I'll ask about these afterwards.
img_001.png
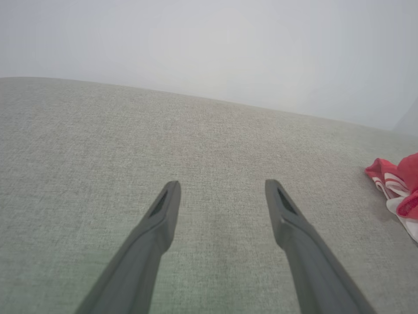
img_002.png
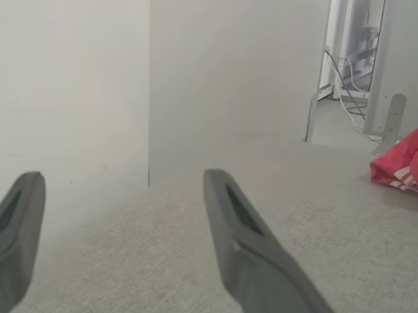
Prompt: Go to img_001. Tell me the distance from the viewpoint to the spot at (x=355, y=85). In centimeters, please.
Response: 54.9 cm

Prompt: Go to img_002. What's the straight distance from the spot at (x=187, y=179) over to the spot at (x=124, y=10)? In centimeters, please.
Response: 26.8 cm

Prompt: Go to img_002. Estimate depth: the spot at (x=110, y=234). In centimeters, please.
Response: 31.8 cm

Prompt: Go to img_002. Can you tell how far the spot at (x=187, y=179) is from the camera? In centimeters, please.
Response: 41.9 cm

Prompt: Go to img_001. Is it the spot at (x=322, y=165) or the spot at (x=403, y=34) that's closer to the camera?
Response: the spot at (x=322, y=165)

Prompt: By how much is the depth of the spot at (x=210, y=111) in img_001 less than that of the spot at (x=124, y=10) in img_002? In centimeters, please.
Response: 20.3 cm

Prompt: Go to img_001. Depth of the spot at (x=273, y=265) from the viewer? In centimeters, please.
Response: 15.3 cm

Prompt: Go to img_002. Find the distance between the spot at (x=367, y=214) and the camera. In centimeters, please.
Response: 35.4 cm

